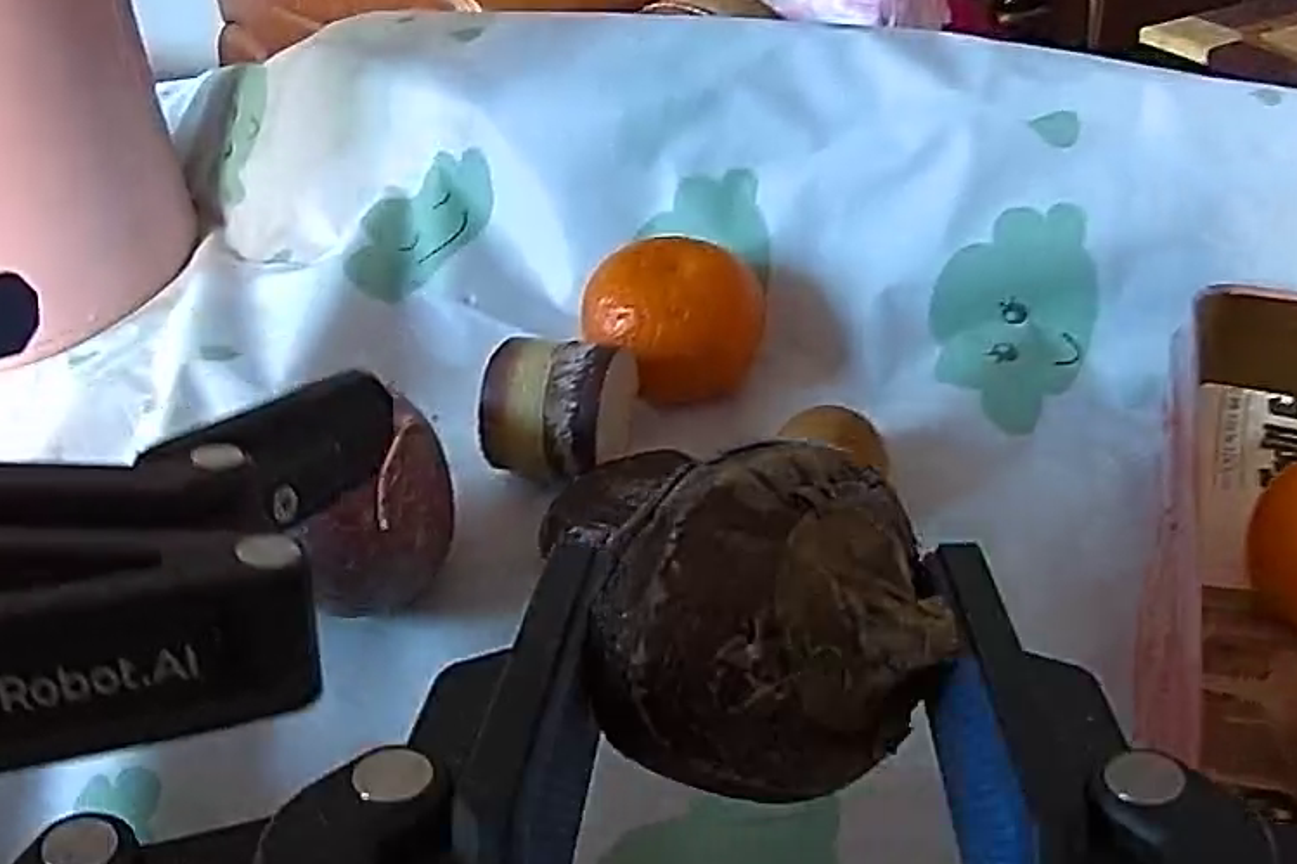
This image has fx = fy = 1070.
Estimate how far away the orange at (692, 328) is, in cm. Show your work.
Physical span ≈ 4.7 cm
Edge pixels: (615, 251), (743, 379)
Span in pixels = √((743 − 615)² + (379 − 251)²) = 181 px
Depth = focal length × physical span / span in pixels = 1070 × 4.7 / 181 = 27.8 cm
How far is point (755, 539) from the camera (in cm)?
10.5
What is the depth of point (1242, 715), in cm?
17.9
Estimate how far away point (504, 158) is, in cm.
33.3
